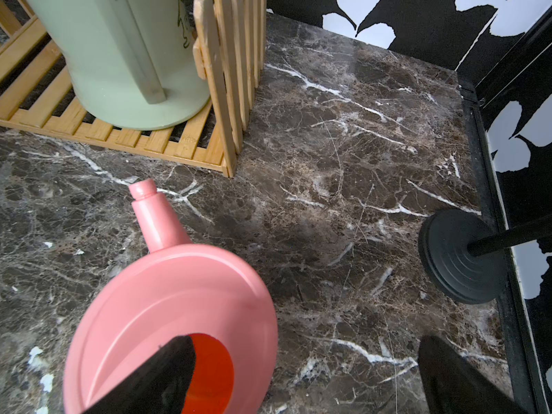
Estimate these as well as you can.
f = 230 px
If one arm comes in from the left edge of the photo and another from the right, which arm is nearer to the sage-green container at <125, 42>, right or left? left
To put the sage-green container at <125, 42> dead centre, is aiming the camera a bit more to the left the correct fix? yes
